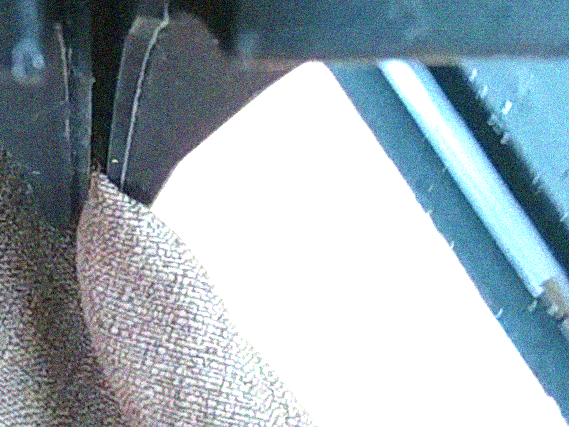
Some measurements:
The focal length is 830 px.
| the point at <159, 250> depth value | 0.12 metres |
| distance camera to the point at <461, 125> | 0.24 metres |
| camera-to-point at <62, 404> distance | 0.14 metres |
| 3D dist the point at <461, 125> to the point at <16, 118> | 0.17 metres |
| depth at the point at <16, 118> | 0.09 metres |
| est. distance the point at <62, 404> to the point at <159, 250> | 0.04 metres |
